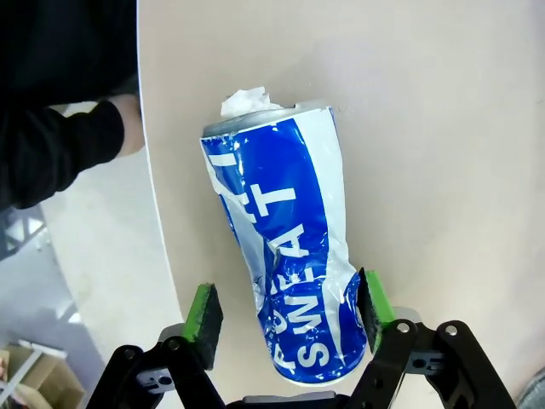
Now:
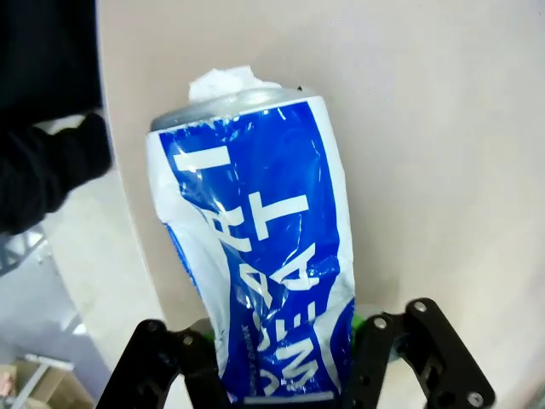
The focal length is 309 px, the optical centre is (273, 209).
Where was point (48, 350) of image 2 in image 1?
[42, 337]
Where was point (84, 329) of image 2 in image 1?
[79, 318]
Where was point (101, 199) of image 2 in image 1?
[104, 189]
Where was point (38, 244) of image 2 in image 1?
[38, 232]
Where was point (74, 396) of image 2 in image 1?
[65, 385]
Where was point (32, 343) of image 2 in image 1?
[25, 329]
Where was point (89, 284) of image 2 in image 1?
[87, 273]
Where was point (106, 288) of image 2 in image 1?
[103, 277]
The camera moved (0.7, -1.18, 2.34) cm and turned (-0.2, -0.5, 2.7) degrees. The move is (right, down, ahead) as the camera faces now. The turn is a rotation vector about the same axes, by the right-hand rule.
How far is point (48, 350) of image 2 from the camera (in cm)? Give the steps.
Match in image 1: (42, 337)
Lens distortion: too large to triangulate
Depth by eye ≈ 142.8 cm
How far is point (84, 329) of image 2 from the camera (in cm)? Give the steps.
Match in image 1: (79, 318)
Lens distortion: too large to triangulate
Depth by eye ≈ 131.3 cm
